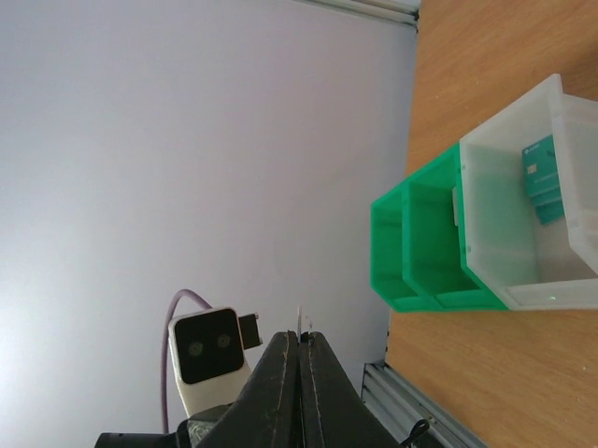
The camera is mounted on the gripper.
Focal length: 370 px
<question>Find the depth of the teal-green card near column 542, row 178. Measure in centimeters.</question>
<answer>~36.2 cm.</answer>
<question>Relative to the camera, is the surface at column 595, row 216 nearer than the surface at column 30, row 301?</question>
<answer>Yes.</answer>
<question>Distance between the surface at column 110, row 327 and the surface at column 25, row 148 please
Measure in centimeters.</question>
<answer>~33.4 cm.</answer>
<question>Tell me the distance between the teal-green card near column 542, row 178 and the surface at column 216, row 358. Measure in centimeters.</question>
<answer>~34.8 cm.</answer>
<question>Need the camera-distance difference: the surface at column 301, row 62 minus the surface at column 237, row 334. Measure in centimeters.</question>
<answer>~47.7 cm.</answer>
